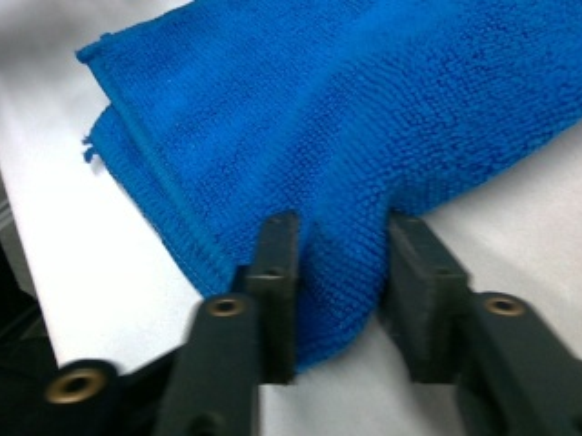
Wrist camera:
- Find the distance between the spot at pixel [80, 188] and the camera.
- approx. 165 mm
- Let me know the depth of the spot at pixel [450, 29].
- approx. 126 mm
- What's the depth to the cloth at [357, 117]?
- approx. 104 mm
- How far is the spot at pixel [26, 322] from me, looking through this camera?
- approx. 342 mm
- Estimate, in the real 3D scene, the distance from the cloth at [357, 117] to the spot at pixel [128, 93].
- approx. 107 mm
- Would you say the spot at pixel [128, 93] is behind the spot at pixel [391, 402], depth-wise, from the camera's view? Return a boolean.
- true
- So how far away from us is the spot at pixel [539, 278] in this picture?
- approx. 100 mm
